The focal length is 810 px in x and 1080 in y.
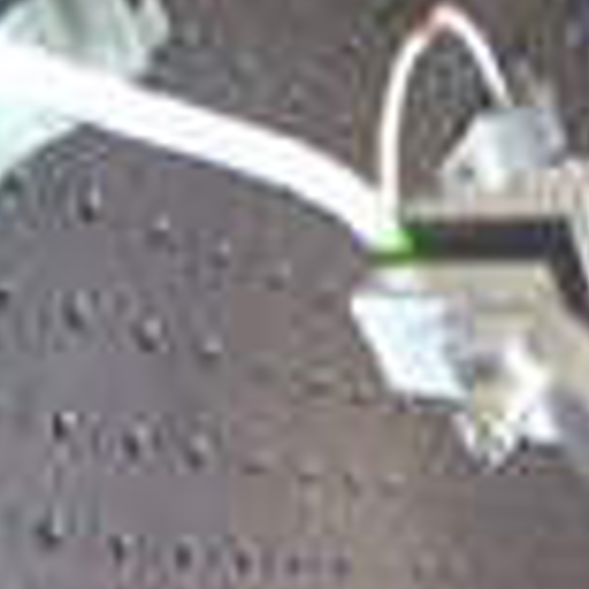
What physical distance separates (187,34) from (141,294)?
6.9cm

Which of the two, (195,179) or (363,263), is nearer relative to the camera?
(195,179)

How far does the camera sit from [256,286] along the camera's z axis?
285mm

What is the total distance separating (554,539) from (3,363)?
0.313 meters

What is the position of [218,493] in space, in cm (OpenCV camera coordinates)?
(-2.6, 5.1, 27.3)

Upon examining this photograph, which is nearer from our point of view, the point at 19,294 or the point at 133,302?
the point at 19,294

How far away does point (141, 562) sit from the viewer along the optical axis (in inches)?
9.93

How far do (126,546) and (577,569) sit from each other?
0.295 metres

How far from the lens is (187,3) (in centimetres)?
26.6

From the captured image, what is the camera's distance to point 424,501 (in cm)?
34.7

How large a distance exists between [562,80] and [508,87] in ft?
0.206

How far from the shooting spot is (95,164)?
0.243 meters

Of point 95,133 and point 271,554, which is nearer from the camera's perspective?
point 95,133

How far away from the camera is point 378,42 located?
1.082 feet

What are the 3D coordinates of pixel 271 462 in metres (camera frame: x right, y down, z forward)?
(-0.008, 0.045, 0.289)

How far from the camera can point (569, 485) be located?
432 mm

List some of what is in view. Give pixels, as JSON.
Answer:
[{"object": "cable", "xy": [164, 118]}]

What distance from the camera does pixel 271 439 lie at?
11.37 inches
